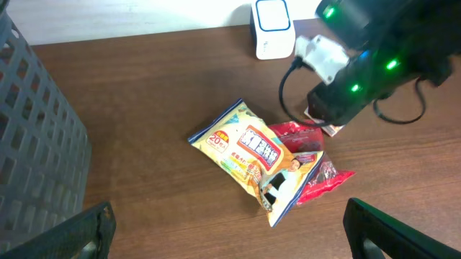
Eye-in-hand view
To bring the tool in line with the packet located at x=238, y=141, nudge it right.
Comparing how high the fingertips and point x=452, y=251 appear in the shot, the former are higher.
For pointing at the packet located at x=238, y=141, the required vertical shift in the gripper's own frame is down.
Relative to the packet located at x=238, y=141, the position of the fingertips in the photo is lower.
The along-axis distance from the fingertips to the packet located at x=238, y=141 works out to 28.3 cm.
